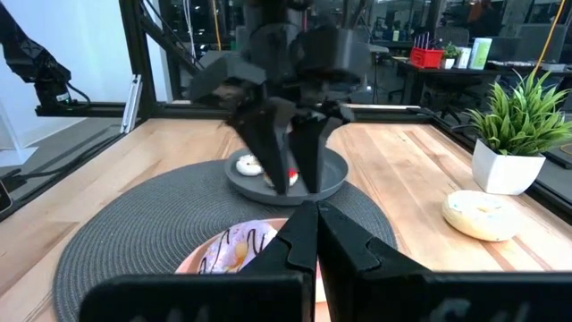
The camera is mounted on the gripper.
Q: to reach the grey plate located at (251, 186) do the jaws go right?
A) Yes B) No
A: B) No
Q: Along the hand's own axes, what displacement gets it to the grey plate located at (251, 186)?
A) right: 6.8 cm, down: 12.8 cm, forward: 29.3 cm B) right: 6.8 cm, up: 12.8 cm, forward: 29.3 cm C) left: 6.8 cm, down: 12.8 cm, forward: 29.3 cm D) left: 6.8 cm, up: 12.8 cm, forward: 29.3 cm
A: C) left: 6.8 cm, down: 12.8 cm, forward: 29.3 cm
